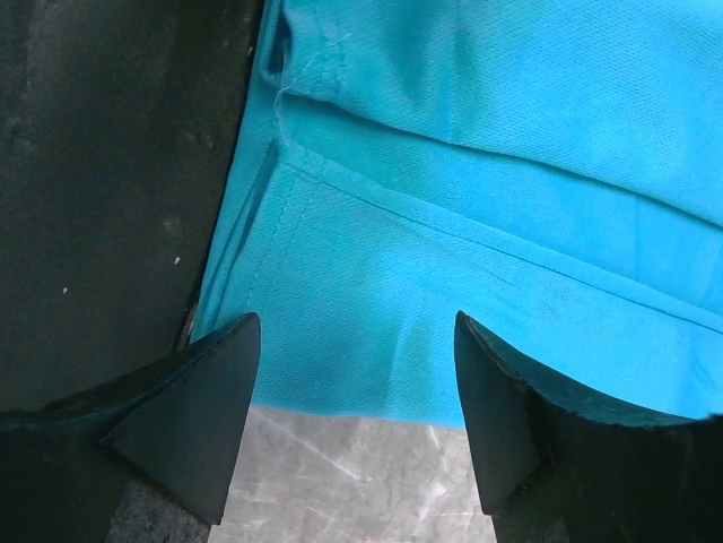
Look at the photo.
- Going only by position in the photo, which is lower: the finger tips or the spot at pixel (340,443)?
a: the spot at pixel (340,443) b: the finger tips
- a
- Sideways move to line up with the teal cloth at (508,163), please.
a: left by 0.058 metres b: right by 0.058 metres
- b
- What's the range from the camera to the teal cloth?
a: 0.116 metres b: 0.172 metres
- b
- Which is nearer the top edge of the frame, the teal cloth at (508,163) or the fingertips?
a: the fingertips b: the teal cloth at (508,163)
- b
